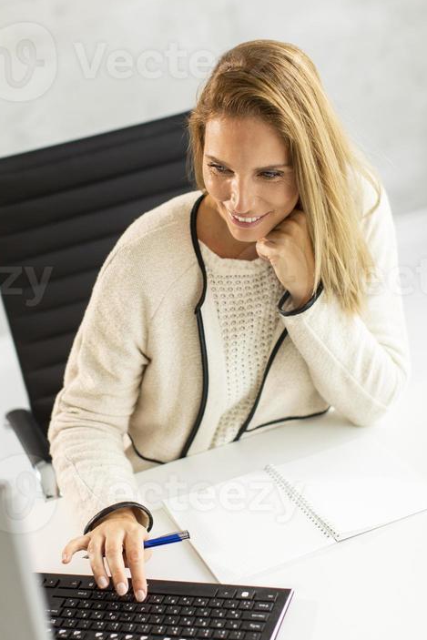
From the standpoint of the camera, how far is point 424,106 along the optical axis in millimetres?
3576

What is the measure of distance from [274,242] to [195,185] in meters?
0.54

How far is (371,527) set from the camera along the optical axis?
1301 millimetres

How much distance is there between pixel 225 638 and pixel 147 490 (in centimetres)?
39

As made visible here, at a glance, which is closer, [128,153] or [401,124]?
[128,153]

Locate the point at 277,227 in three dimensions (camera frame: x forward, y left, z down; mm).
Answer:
(1539, -98, -143)

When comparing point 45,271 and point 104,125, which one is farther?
point 104,125

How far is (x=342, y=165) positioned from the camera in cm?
153

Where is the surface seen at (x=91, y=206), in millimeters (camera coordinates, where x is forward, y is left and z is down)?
(1967, 240, -224)

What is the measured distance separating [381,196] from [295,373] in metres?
0.32

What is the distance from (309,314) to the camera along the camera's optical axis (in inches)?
59.6

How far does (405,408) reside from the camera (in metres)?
1.58

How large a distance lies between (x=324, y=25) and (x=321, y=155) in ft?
6.61

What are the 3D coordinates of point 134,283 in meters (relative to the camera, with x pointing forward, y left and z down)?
(1.53, 0.12, -0.06)

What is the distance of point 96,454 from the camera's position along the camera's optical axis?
58.9 inches

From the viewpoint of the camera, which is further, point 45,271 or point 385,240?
point 45,271

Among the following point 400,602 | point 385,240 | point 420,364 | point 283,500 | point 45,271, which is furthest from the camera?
point 420,364

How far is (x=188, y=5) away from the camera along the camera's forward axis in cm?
314

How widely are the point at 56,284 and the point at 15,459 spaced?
1256mm

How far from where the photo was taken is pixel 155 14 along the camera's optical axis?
3.11 m

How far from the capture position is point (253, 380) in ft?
5.33

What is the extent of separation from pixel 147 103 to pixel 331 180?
1.83 m

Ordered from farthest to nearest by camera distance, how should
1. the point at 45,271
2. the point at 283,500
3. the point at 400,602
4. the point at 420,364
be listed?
the point at 420,364 > the point at 45,271 > the point at 283,500 > the point at 400,602
